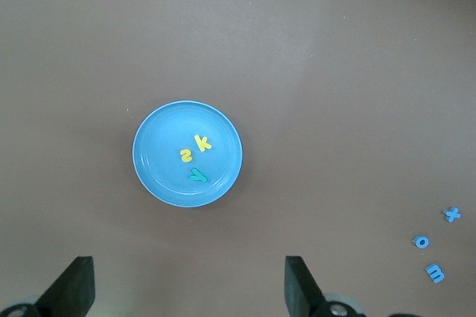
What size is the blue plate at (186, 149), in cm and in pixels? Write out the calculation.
True span ≈ 19.7 cm
Edge pixels: (133, 154), (242, 154)
Span in pixels = 242 − 133 = 109 px
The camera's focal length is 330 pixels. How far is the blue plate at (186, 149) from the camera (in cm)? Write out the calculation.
Distance = focal length × true span / span in pixels = 330 × 19.7 / 109 = 59.6 cm
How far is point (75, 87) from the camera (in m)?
0.59
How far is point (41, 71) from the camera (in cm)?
58.5
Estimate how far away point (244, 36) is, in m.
0.57
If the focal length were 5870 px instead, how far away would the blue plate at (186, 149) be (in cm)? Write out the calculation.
Distance = focal length × true span / span in pixels = 5870 × 19.7 / 109 = 1060.9 cm
